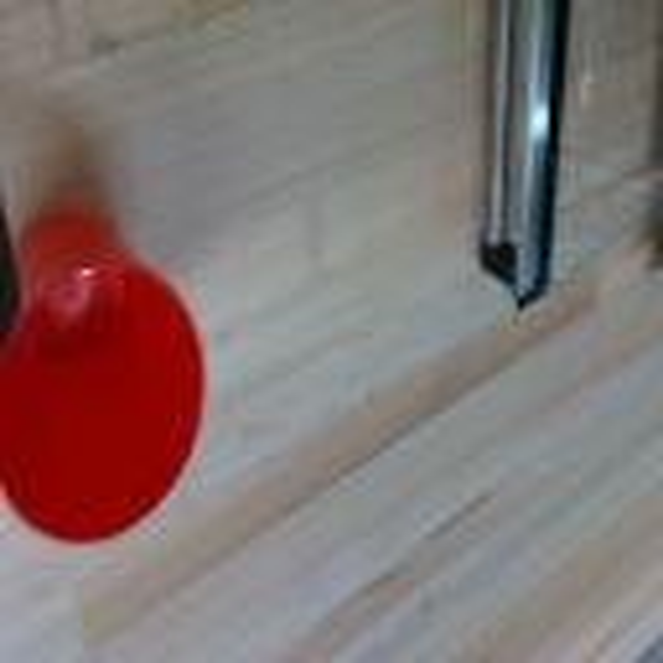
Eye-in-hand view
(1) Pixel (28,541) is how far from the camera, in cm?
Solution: 31.0 centimetres
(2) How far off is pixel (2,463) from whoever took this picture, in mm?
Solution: 222 millimetres
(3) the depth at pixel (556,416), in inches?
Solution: 20.5 inches
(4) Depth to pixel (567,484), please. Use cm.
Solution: 55.9 centimetres
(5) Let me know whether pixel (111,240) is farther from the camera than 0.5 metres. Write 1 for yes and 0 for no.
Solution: 0
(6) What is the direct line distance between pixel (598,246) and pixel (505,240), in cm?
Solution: 9.7 centimetres
